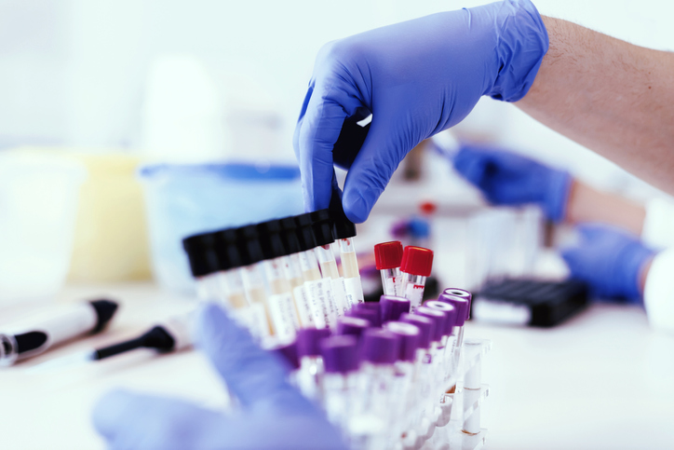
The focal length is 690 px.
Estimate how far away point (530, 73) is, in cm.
54.9
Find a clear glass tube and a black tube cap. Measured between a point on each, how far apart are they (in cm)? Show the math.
Clear glass tube: at (351, 273), depth ≈ 42.7 cm
Black tube cap: at (340, 219), depth ≈ 43.4 cm
Gap across the image ≈ 3.4 cm
Depth gap = 43.4 − 42.7 = 0.7 cm
Total distance = √(gap across the image² + depth gap²) = √(3.4² + 0.7²) = 3.5 cm
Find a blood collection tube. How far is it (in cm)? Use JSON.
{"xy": [277, 281], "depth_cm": 38.6}
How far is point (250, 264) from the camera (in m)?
0.367
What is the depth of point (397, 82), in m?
0.485
